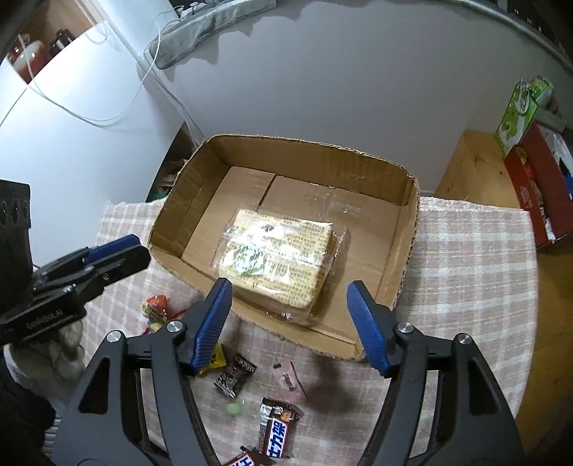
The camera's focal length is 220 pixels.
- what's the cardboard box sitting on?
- It's on a surface covered with a light checked cloth.
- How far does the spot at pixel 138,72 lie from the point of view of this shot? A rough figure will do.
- 42 cm
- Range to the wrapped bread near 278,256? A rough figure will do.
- 20 cm
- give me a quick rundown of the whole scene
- An open cardboard box holds a pale, block-shaped item in clear plastic. Several small wrapped, candy-like items are scattered in front of it, with black and blue gripper fingers reaching in from the bottom. Another black and blue gripper is at the left edge.
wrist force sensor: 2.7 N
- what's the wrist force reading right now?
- The wrist force sensor reads 2.7 N.
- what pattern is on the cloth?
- grey and white checks
